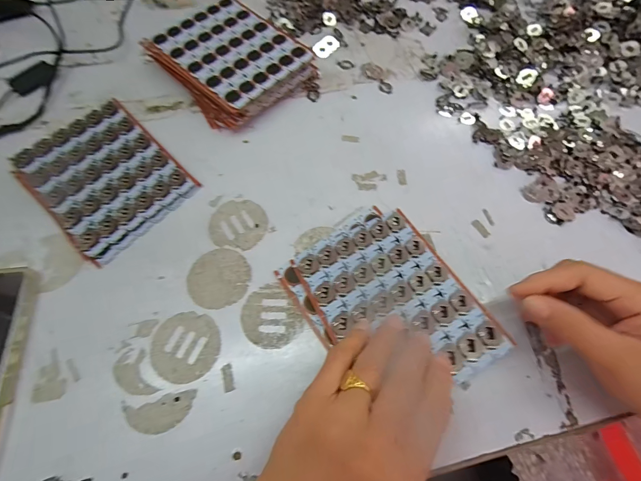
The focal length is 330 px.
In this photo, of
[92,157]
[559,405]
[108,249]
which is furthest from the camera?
[92,157]

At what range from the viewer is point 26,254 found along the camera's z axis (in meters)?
0.31

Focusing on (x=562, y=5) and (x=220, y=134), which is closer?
(x=220, y=134)

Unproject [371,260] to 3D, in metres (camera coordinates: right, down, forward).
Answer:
(0.045, 0.017, 0.293)

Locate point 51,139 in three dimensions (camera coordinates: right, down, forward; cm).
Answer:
(-27.4, -10.4, 34.5)

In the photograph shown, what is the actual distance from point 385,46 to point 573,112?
234 mm

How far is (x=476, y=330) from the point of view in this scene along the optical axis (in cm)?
25.3

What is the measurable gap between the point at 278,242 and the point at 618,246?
0.32 meters

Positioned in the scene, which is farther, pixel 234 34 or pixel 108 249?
pixel 234 34

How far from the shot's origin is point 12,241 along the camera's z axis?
31.4 cm

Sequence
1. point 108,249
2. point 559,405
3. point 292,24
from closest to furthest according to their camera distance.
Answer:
point 559,405 < point 108,249 < point 292,24

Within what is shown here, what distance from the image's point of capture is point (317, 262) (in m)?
0.29

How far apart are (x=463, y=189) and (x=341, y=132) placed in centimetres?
14.2

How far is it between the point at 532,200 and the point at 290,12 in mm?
384

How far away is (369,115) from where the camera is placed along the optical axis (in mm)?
374

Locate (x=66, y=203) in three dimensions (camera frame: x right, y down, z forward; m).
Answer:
(-0.236, -0.035, 0.317)

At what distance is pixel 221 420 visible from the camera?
0.834 feet

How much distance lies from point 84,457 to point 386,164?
34.8 cm

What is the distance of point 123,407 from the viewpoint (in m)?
0.26

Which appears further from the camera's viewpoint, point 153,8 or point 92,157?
point 153,8

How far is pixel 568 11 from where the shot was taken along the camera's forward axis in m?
0.43

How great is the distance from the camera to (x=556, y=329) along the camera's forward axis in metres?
0.22

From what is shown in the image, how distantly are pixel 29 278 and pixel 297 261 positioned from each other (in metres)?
0.23
